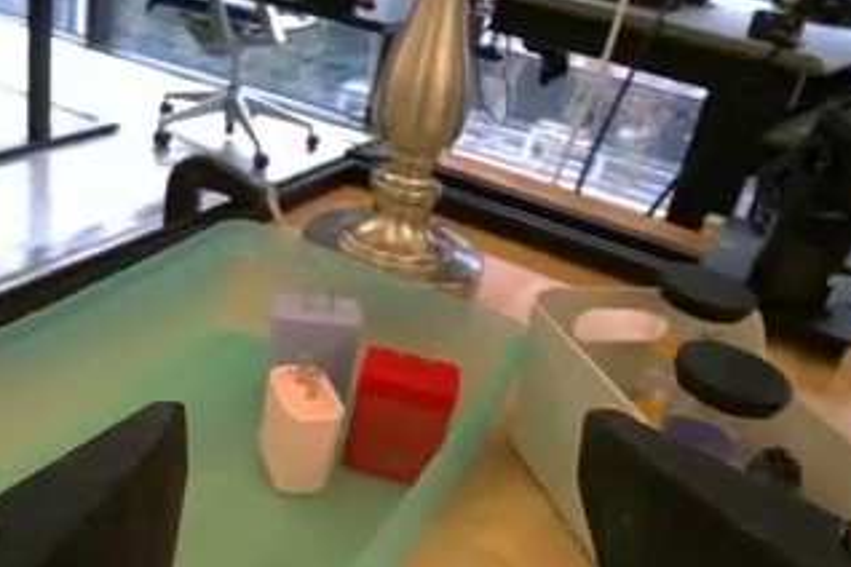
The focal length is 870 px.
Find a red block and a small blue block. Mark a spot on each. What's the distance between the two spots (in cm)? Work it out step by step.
Red block: at (408, 386), depth ~ 39.7 cm
Small blue block: at (319, 322), depth ~ 43.3 cm
Offset in the image plane ~ 4.9 cm
Depth offset = 43.3 - 39.7 = 3.6 cm
Straight-line distance = sqrt(offset in the image plane**2 + depth offset**2) = sqrt(4.9**2 + 3.6**2) = 6.1 cm
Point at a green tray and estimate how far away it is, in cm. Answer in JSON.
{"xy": [159, 335], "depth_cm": 45.3}
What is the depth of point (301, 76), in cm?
351.7
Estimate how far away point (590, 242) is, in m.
0.70
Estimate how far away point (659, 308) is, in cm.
45.6
